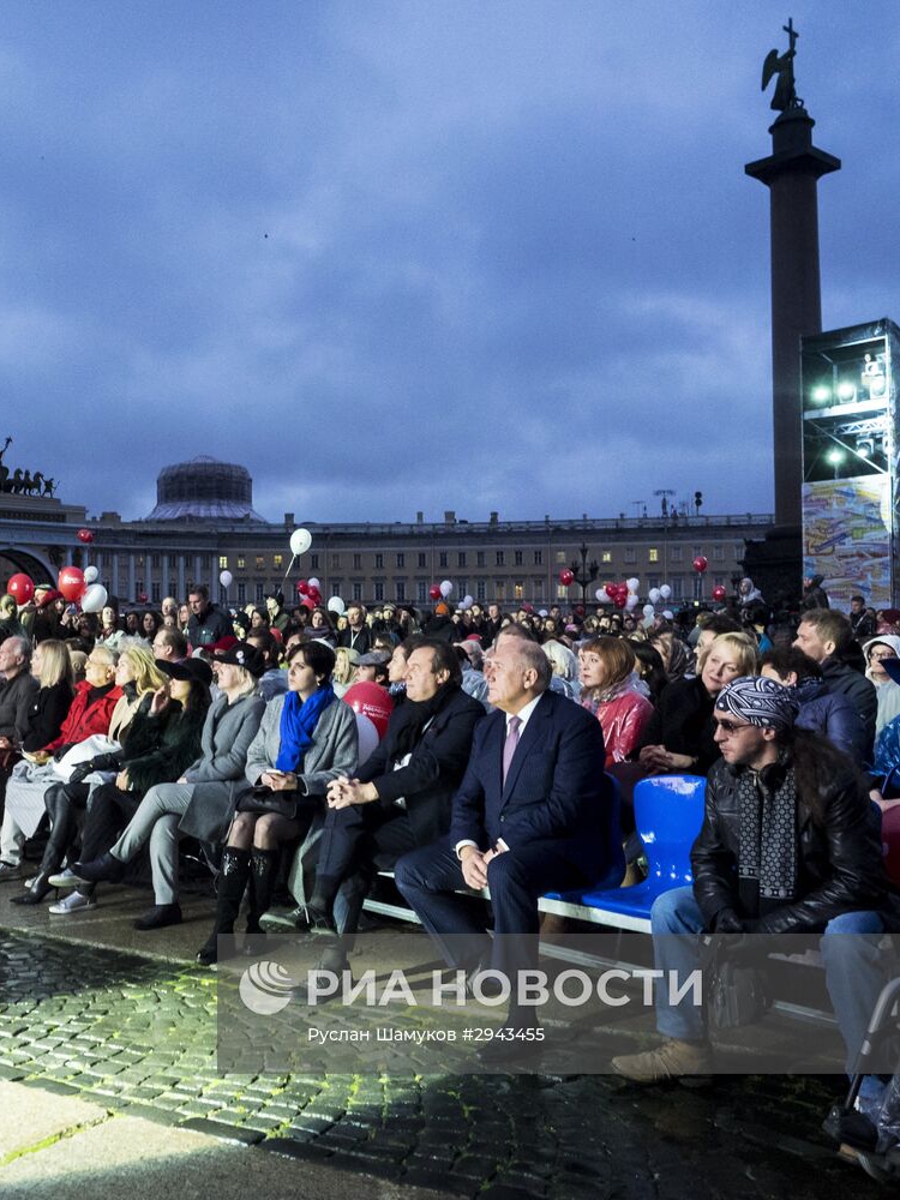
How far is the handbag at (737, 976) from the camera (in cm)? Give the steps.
Edge pixels: (735, 934), (735, 1028)
Physical size ≈ 34.5 cm
Apparent size = 1028 - 934 = 94 px
Focal length ≈ 1170 px
Distance from the camera = focal length · physical size / apparent size = 1170 · 34.5 / 94 = 429.4 cm
